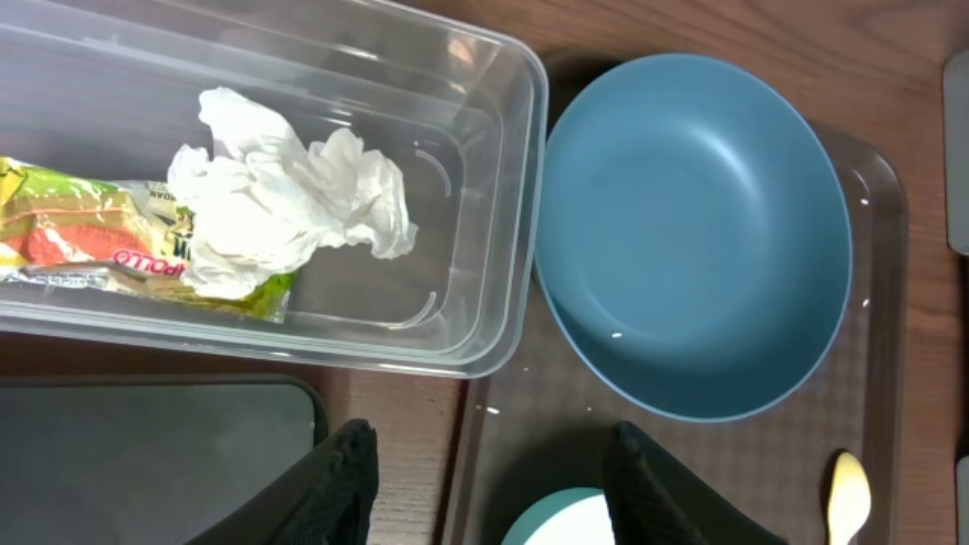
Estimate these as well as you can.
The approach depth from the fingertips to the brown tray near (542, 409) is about 149 mm.
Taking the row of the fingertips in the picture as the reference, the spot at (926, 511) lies below it.
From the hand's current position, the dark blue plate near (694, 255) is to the right.
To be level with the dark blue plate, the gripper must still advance 219 mm.
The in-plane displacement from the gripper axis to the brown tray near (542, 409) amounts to 32 mm to the right and 122 mm down.
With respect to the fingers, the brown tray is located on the right.
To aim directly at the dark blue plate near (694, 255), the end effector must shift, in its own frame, down.
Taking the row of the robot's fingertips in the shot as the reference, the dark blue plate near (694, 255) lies above it.
